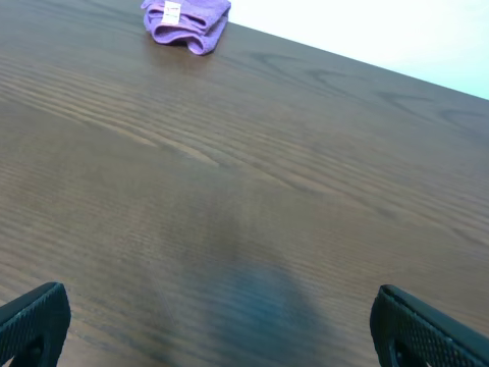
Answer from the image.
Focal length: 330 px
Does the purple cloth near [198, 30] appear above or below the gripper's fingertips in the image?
above
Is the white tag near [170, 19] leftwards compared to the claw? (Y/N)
Y
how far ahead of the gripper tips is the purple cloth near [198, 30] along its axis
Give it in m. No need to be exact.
0.41 meters
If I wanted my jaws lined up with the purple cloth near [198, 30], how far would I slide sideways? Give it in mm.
25 millimeters left
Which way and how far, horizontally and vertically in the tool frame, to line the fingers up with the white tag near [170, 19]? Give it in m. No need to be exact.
0.06 meters left, 0.08 meters up
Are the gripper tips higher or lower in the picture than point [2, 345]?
higher
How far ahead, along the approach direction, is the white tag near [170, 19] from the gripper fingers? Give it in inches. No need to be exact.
16 inches
